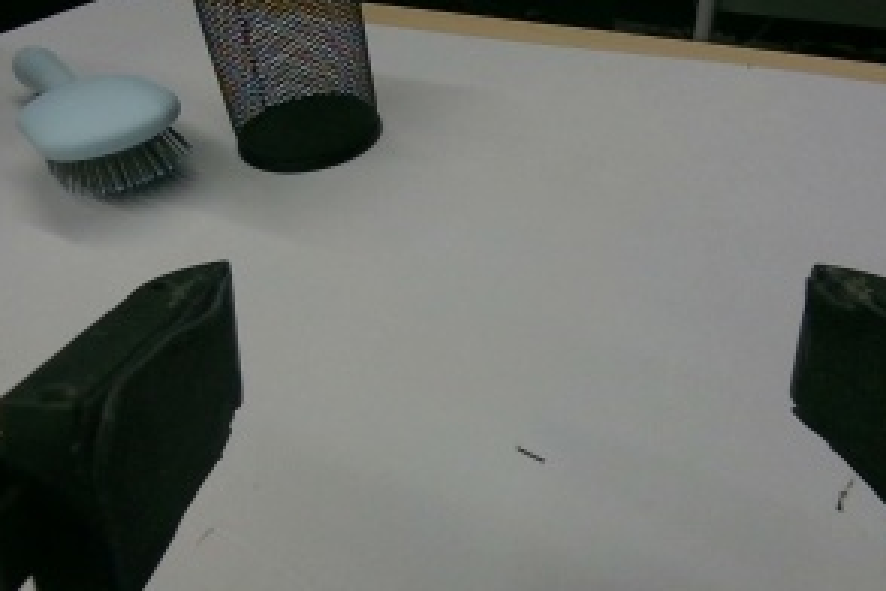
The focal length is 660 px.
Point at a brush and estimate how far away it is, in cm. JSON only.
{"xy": [97, 122], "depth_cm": 31.7}
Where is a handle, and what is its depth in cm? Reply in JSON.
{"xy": [43, 73], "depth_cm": 41.7}
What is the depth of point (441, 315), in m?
0.257
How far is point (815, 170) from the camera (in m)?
0.315
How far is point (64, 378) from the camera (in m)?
0.062
